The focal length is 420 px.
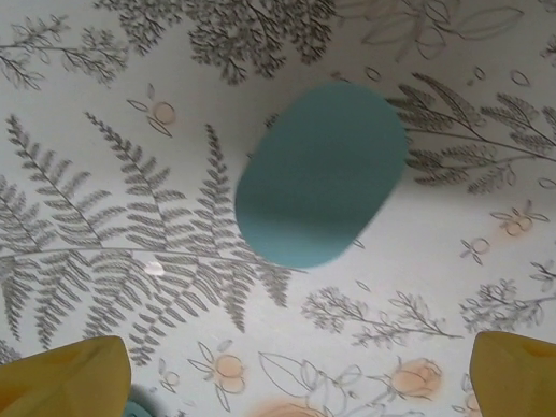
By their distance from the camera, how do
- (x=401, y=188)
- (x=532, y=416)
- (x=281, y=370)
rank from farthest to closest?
1. (x=281, y=370)
2. (x=401, y=188)
3. (x=532, y=416)

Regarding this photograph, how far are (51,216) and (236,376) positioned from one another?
9.4 cm

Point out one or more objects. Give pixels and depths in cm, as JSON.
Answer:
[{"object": "charging case", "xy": [322, 174], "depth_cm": 12.3}, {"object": "flowered table", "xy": [551, 65], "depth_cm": 12.9}]

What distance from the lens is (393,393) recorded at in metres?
0.16

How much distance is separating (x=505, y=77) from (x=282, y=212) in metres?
0.09

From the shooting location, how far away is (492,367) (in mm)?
85

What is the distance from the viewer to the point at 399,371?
16.1 centimetres

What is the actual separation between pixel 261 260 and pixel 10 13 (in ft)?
0.40

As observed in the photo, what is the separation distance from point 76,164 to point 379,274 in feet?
0.38

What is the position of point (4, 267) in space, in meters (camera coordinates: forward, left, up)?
(0.168, 0.106, -0.023)

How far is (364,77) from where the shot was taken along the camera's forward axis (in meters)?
0.14

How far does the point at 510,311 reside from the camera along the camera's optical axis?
151mm

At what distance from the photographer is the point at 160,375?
0.17 m

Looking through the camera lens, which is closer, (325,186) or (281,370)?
(325,186)

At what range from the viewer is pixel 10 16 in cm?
14.3

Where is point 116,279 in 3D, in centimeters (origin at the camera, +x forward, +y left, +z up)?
(16.4, 6.2, -2.7)

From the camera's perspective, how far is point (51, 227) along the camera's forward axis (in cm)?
16.1

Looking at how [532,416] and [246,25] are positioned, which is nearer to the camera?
[532,416]
